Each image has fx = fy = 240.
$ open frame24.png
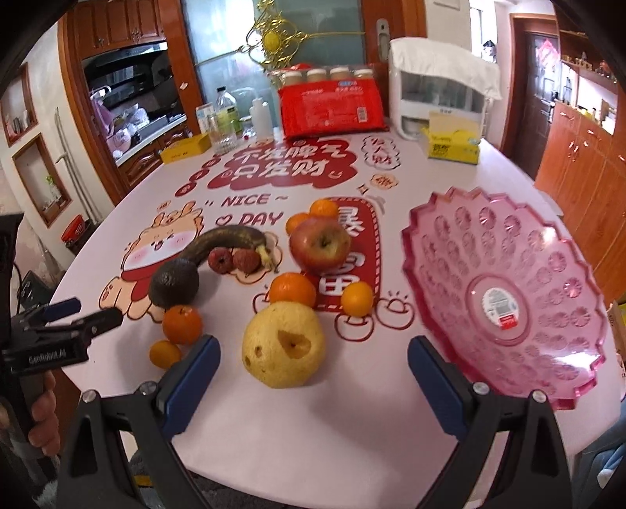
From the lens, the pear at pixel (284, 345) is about 7 in away.
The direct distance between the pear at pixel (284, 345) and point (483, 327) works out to 8 in.
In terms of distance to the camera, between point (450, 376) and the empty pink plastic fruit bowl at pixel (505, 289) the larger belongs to the empty pink plastic fruit bowl at pixel (505, 289).
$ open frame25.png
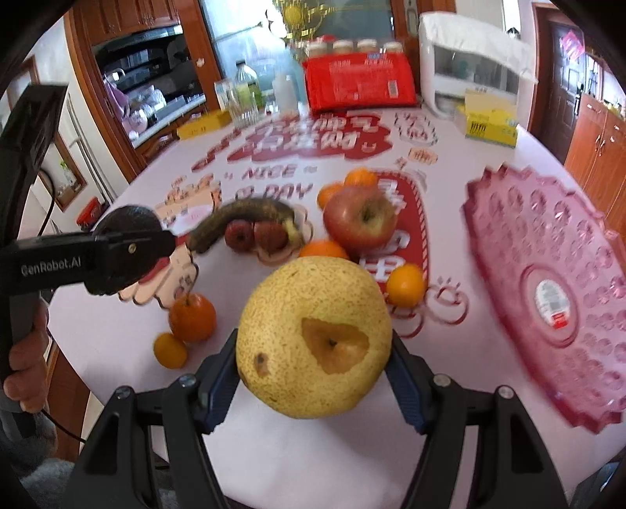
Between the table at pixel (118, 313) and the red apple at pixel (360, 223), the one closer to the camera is the red apple.
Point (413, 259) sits 8 in from the camera.
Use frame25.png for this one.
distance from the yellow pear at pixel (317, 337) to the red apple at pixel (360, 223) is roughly 5 in
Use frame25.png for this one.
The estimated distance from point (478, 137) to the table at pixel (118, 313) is 28 in.
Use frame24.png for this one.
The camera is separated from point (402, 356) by 8 in.
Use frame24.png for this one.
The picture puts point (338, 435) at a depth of 6 in.
